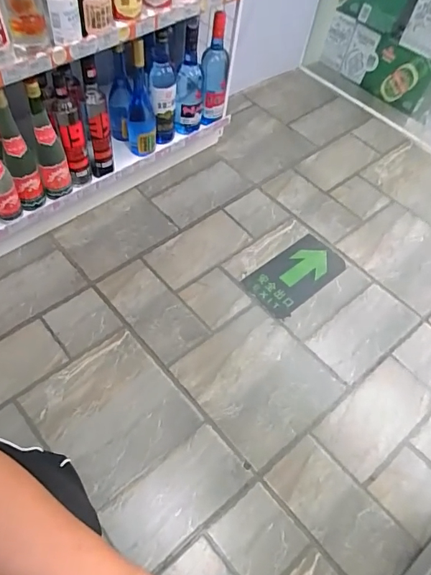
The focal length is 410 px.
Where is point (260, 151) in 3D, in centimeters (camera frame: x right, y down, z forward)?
(13.7, -43.6, 141.4)

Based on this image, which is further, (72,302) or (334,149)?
(334,149)

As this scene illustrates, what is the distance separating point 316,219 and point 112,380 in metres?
0.76

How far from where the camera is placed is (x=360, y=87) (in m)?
1.74

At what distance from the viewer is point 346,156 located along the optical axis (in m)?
1.45

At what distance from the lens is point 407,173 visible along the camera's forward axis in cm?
142.9

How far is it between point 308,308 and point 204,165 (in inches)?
23.56

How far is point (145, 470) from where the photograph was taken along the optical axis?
797 millimetres

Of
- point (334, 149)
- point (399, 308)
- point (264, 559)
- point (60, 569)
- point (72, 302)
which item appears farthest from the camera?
point (334, 149)

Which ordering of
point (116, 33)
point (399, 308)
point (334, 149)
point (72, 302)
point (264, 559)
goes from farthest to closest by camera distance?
point (334, 149) > point (399, 308) > point (72, 302) > point (116, 33) > point (264, 559)

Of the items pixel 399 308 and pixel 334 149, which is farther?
pixel 334 149

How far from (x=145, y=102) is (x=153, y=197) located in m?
0.25

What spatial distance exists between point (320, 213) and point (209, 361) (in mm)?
602

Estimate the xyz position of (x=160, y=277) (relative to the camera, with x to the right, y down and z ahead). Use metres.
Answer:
(-0.148, -0.023, 1.069)

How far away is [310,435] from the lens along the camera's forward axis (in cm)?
88.1

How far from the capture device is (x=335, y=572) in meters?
0.74

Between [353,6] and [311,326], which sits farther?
[353,6]

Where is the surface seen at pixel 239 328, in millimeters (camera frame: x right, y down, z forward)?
(55, 105, 1016)

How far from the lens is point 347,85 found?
1.77 meters

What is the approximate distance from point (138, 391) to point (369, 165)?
3.498ft

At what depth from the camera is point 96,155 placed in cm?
107.6

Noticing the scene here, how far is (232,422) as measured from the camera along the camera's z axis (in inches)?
34.49

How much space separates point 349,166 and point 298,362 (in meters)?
0.75
